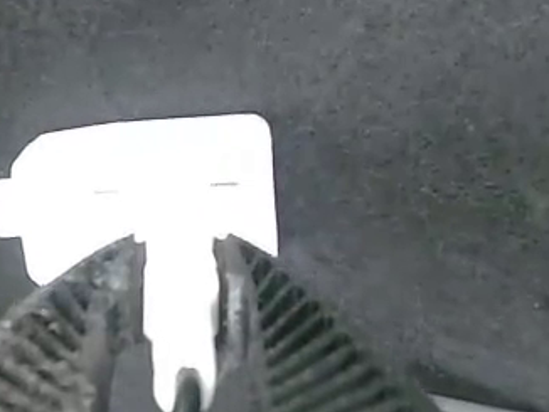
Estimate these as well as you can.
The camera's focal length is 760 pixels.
How far do you reckon the point at (211, 365) is from the point at (24, 401)?
1) 0.036 m
2) 0.021 m
1

From where this photo was taken, how far away is the point at (24, 401)?
1) 0.092 m
2) 0.042 m
1

I'm checking: the point at (211, 365) further than 0.067 m from the camera?
1) No
2) Yes
2

How far are the point at (108, 158) and the point at (337, 115) from each other?
1) 0.073 m
2) 0.046 m
2

The point at (337, 115) and the point at (362, 397): which is further from the camera?
1) the point at (337, 115)
2) the point at (362, 397)
1

How far back from the lens is the point at (275, 269)?
1) 0.085 m
2) 0.122 m
2

What's the z-distance of the point at (108, 158) from the camera?
1) 0.075 m
2) 0.503 m
3) 0.267 m
4) 0.141 m
4

Depth to the point at (512, 4), please.
1) 0.142 m
2) 0.070 m
3) 0.049 m
4) 0.100 m
1

